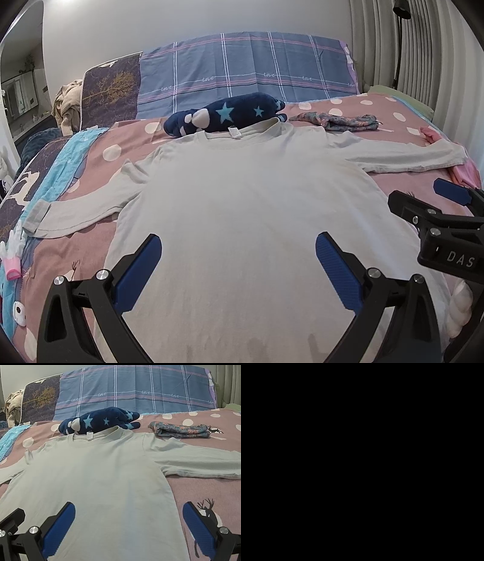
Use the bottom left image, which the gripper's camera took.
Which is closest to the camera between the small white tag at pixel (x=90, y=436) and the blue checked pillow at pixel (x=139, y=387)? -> the small white tag
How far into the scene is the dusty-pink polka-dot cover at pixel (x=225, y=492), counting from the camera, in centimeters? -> ~20.9 centimeters
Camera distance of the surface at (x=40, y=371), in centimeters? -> ~99.3 centimeters
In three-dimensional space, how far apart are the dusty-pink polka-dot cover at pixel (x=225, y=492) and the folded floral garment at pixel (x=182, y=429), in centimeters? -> ~26.0 centimeters
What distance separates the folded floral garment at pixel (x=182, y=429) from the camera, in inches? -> ~15.8 inches
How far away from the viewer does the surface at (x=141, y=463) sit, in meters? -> ~0.317 meters
